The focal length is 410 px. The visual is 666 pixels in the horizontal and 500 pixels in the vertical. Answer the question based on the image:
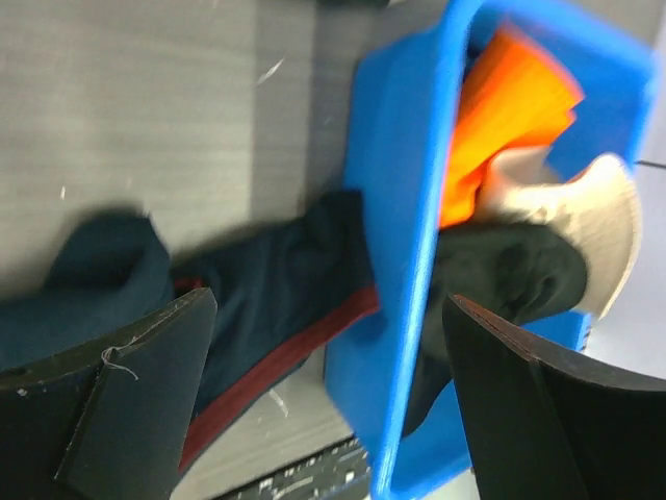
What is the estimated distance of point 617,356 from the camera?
793mm

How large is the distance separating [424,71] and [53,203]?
0.783 feet

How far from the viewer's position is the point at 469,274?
341 mm

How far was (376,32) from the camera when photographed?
33.8 centimetres

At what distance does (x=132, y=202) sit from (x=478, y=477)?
0.251 metres

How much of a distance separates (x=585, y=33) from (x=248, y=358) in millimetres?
332

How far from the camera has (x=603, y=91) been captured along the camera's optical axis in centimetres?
39.6

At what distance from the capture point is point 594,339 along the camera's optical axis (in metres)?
0.824

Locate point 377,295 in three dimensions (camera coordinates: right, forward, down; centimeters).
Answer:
(3.2, 29.5, 3.1)

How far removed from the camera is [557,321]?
47.2 centimetres

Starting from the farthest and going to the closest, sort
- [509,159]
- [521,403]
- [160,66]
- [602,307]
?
[602,307] → [509,159] → [160,66] → [521,403]

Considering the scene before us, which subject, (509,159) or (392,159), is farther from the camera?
(509,159)

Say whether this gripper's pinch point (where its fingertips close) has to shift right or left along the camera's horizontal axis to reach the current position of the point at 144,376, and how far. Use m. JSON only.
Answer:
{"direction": "left", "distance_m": 0.042}

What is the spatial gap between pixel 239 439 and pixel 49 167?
275 millimetres

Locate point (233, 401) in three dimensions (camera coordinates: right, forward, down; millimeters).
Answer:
(-66, 269, 99)

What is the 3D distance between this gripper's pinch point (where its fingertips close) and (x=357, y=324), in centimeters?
19.4

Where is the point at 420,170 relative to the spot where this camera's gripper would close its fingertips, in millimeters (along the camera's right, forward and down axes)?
(57, 105, -68)

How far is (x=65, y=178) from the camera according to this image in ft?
0.793

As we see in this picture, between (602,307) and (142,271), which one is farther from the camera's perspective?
(602,307)

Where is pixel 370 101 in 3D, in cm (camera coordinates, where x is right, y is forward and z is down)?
(2.9, 31.3, -11.6)

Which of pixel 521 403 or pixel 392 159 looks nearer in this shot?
pixel 521 403

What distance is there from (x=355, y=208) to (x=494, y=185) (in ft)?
0.379

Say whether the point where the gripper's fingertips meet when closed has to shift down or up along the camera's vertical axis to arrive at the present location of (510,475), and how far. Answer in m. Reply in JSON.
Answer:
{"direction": "down", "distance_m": 0.035}

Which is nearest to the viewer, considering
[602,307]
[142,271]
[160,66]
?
[142,271]

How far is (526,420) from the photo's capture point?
8.7cm

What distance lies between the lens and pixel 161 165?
271 millimetres

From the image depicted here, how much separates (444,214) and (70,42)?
26.6 centimetres
